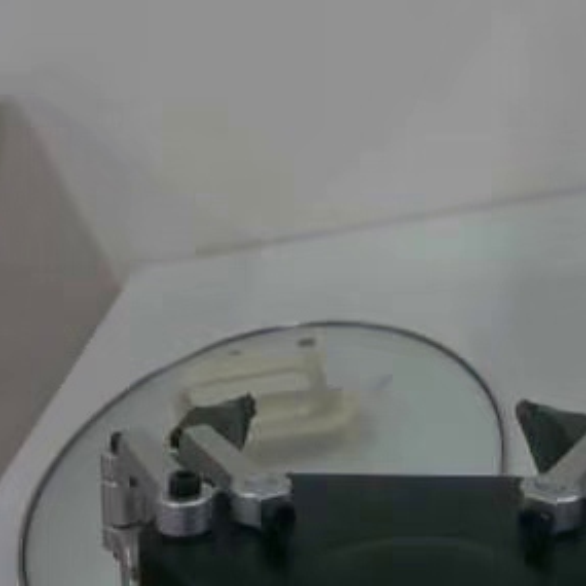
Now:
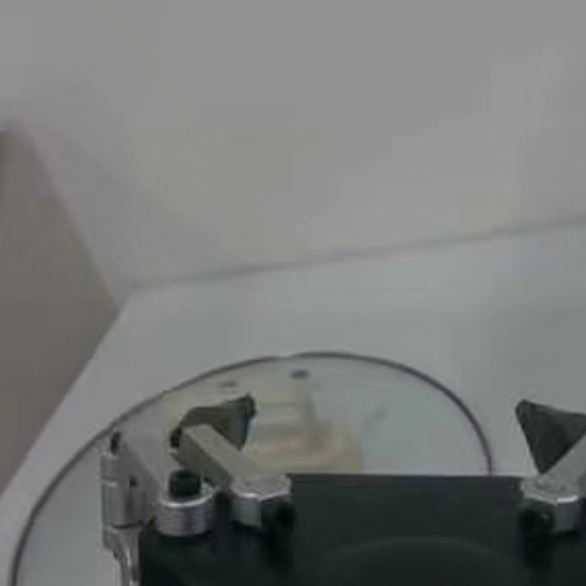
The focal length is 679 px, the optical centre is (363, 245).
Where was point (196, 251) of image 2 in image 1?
[197, 226]
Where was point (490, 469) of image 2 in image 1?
[502, 436]
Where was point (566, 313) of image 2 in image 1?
[573, 277]
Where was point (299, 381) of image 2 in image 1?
[306, 349]
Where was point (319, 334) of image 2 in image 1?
[324, 304]
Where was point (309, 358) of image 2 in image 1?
[316, 327]
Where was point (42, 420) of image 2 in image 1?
[47, 400]
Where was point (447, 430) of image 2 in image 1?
[455, 393]
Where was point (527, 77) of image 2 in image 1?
[529, 41]
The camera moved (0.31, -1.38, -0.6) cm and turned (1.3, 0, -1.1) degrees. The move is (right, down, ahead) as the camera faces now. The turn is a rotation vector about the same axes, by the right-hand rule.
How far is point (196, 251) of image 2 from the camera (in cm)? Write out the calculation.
In image 1: (197, 226)
Lens distortion: small
With the camera's turn undone = (197, 226) rotated by (-1.3, 0, 1.1) degrees = (197, 238)
Shift in y = 238 - 251 = -13 px
Pixels from centre = 238 - 245 = -7 px
Depth = (focal length · move down - pixels from centre · move ahead) / shift = (679 · (-1.38) - (-7) · (-0.6)) / (-13) = (-937.02 - 4.2) / (-13) = -941.22 / (-13) = 72.4 cm
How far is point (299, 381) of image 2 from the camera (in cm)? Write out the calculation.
In image 1: (306, 349)
Lens distortion: small
With the camera's turn undone = (306, 349) rotated by (-1.3, 0, 1.1) degrees = (304, 364)
Shift in y = 364 - 381 = -17 px
Pixels from centre = 364 - 245 = 119 px
Depth = (focal length · move down - pixels from centre · move ahead) / shift = (679 · (-1.38) - 119 · (-0.6)) / (-17) = (-937.02 - (-71.4)) / (-17) = -865.62 / (-17) = 50.9 cm
